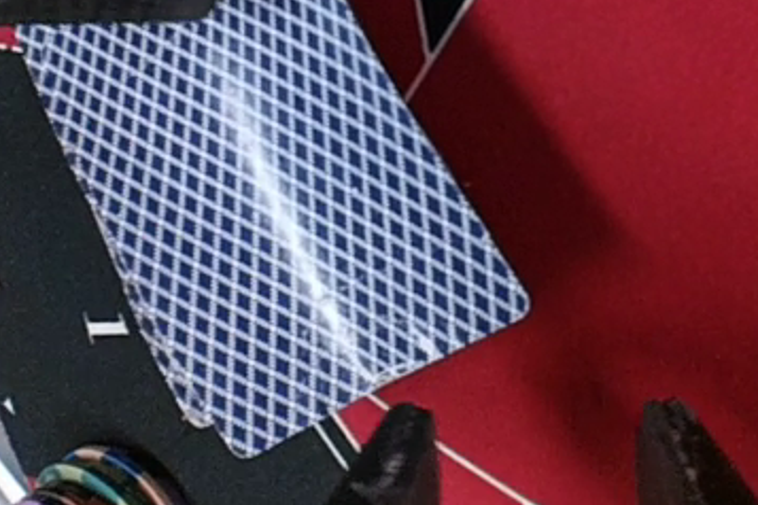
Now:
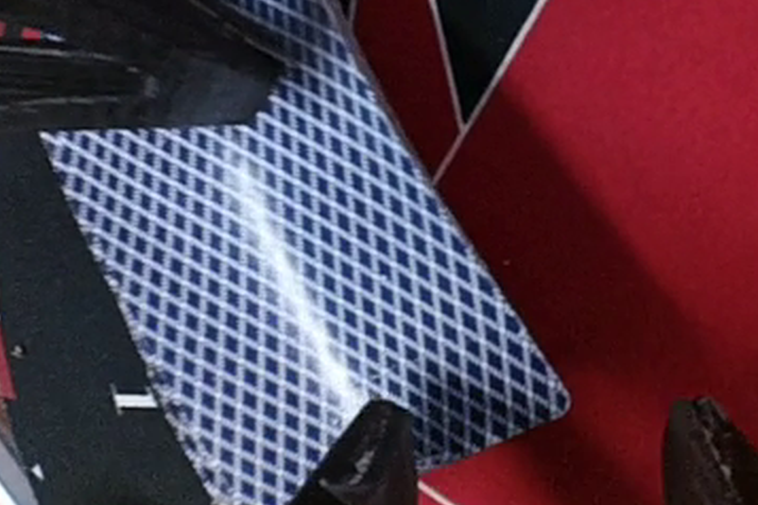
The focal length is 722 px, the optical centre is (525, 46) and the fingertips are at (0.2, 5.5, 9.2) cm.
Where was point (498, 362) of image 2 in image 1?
[462, 267]
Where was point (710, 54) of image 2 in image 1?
out of view
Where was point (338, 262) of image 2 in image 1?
[311, 174]
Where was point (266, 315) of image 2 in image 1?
[241, 220]
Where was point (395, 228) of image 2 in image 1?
[368, 140]
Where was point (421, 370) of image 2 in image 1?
[388, 279]
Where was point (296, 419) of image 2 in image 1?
[267, 331]
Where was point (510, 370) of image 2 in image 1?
[473, 275]
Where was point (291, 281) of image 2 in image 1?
[267, 187]
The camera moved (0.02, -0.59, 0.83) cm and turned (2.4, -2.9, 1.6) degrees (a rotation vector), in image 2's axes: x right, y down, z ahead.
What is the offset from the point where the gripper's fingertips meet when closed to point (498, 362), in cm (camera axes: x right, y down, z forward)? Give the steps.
Same point in image 1: (462, 267)
Lens distortion: too large to triangulate
Estimated depth ≈ 9.2 cm
Right of the camera ≈ -0.4 cm
Down from the camera ≈ 4.3 cm
From the fingertips = (right, down, depth) - fingertips = (-0.4, 4.3, 9.2) - (0.2, 5.5, 9.2) = (-0.6, -1.2, 0.0) cm
Between the fingers? maybe
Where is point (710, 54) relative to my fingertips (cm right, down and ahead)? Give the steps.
Same point in image 1: out of view, so can't triangulate
Estimated depth ≈ 11.1 cm
Right of the camera = (x - centre x) * depth / focal length = (710 - 525) * 11.1 / 722 = 2.8 cm
Down from the camera = (y - centre y) * depth / focal length = (54 - 46) * 11.1 / 722 = 0.1 cm
From the fingertips = (right, down, depth) - fingertips = (2.8, 0.1, 11.1) - (0.2, 5.5, 9.2) = (2.6, -5.4, 1.9) cm
Between the fingers? no
